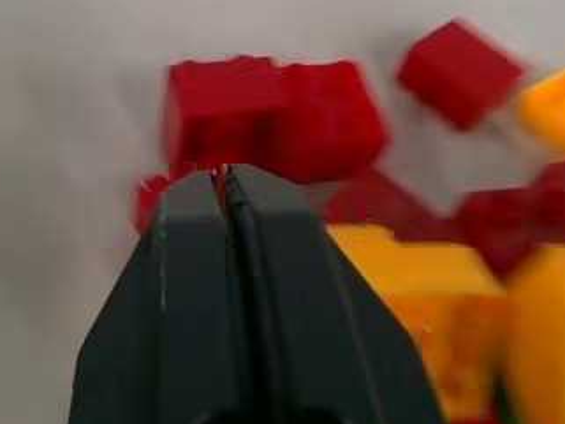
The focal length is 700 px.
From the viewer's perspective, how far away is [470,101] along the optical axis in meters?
0.207

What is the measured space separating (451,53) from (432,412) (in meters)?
0.166

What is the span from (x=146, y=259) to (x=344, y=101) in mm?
112

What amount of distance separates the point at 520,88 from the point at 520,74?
0.020 m

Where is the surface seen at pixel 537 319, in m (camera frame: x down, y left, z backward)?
(0.018, -0.044, -0.131)

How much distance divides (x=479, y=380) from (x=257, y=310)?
0.085m

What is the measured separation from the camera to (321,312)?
67 mm

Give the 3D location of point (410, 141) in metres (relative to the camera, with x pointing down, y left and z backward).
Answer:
(-0.021, -0.038, -0.213)

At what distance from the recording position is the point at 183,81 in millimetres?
164

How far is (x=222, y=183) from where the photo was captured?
3.86 inches

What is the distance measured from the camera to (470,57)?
21.3cm

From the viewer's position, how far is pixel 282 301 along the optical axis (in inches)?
2.65

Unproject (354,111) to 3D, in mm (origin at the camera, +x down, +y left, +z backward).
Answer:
(-25, -18, -176)

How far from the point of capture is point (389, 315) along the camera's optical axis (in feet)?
0.230

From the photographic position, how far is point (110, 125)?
183 millimetres

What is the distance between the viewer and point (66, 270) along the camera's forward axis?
0.159 m
